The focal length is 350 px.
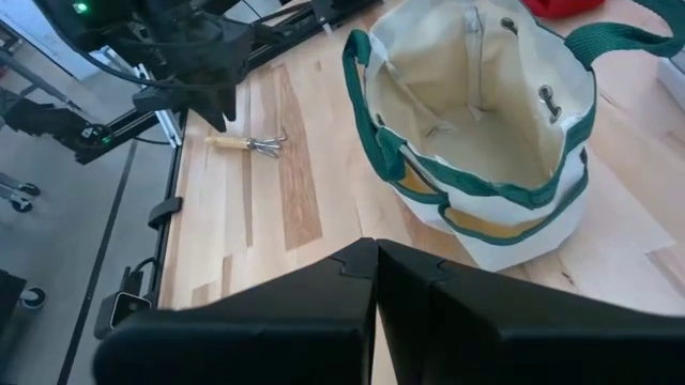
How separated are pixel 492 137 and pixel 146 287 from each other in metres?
0.446

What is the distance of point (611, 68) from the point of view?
0.333 m

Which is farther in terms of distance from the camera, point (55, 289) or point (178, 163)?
point (55, 289)

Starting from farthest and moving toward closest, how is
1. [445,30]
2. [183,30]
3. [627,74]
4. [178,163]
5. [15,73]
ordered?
[15,73] → [178,163] → [183,30] → [627,74] → [445,30]

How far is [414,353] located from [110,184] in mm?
2920

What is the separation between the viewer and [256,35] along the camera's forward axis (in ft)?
1.980

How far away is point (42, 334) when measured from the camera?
189.2 cm

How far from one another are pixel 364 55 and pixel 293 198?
8.12 inches

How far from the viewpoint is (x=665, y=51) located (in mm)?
168

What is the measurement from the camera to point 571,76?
19.1 centimetres

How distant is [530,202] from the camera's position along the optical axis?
0.591 feet

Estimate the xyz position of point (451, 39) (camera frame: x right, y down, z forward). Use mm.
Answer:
(93, -135, 299)

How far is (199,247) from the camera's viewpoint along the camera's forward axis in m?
0.447

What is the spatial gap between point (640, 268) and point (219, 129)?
46.9 cm

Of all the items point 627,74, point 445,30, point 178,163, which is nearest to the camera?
point 445,30

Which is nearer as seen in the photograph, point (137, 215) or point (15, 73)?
point (137, 215)

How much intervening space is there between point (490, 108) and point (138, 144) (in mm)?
2855

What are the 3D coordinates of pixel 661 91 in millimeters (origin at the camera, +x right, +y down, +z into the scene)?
(279, -91, 302)

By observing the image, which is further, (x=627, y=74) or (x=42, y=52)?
(x=42, y=52)

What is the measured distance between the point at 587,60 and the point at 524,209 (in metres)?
0.082

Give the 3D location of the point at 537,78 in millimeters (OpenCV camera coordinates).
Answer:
(125, -75, 222)

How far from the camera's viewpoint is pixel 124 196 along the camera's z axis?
2302mm

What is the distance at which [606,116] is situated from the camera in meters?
0.311
